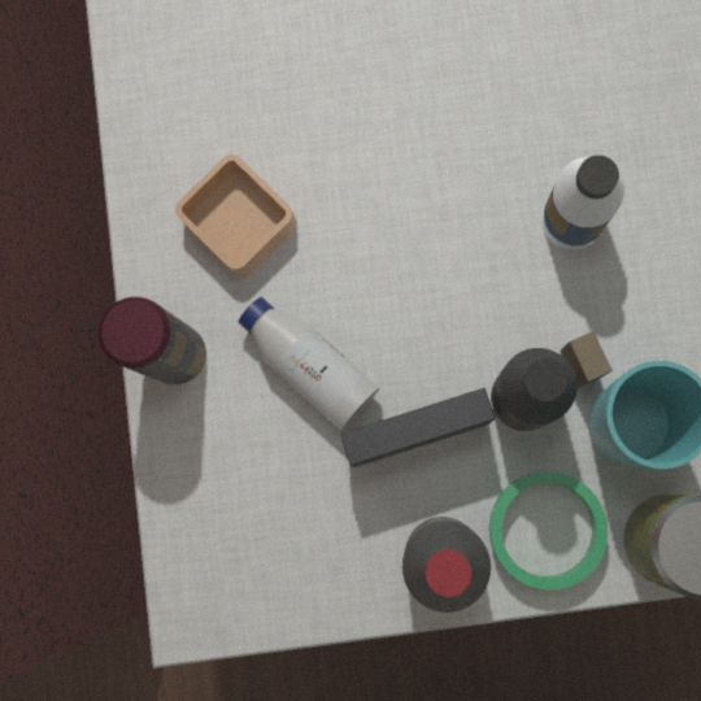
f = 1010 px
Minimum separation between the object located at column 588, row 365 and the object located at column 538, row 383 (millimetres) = 15
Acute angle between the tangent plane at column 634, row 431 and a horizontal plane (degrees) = 0
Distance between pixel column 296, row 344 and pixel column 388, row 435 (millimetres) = 110
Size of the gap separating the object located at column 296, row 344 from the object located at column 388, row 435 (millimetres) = 6
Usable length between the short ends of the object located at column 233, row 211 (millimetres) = 69
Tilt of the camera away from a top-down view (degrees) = 9
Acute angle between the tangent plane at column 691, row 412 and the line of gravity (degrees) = 2
